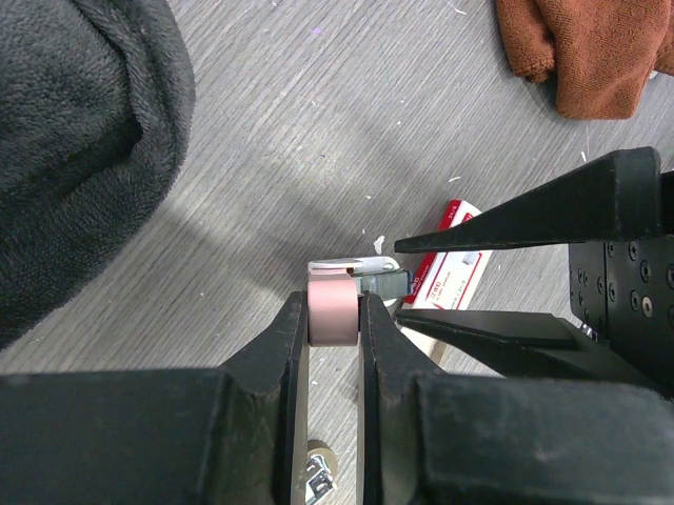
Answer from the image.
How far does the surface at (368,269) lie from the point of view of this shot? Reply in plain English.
The distance from the camera to the surface at (368,269) is 0.21 m.
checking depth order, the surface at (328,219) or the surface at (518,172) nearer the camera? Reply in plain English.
Measured from the camera, the closer of the surface at (328,219) and the surface at (518,172) is the surface at (328,219).
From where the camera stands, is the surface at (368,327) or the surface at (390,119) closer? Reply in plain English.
Depth-wise, of the surface at (368,327) and the surface at (390,119), the nearer is the surface at (368,327).
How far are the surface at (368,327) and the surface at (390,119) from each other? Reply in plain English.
In the real scene, the surface at (368,327) and the surface at (390,119) are separated by 0.15 m, point to point.
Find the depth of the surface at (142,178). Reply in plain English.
In camera coordinates, the surface at (142,178) has a depth of 0.12 m.
